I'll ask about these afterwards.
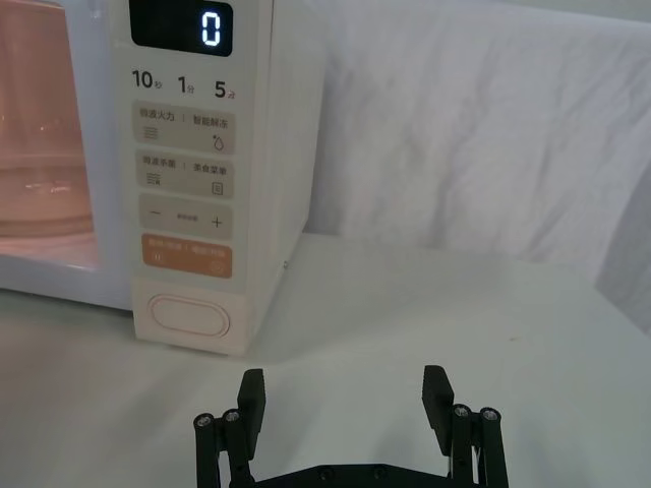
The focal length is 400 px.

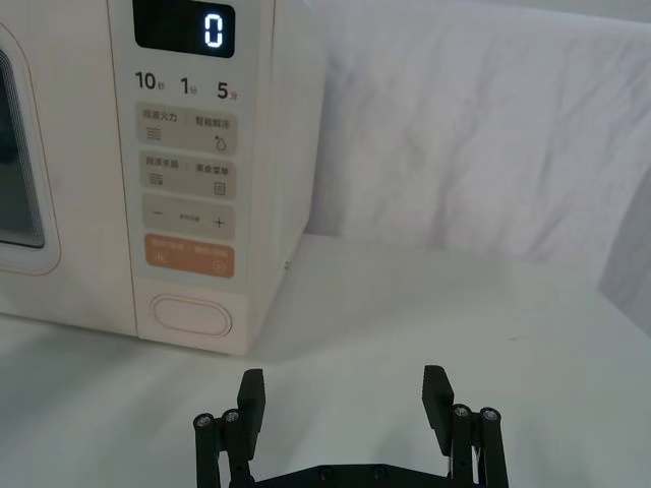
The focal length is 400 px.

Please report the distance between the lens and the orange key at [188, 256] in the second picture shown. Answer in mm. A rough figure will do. 253 millimeters.
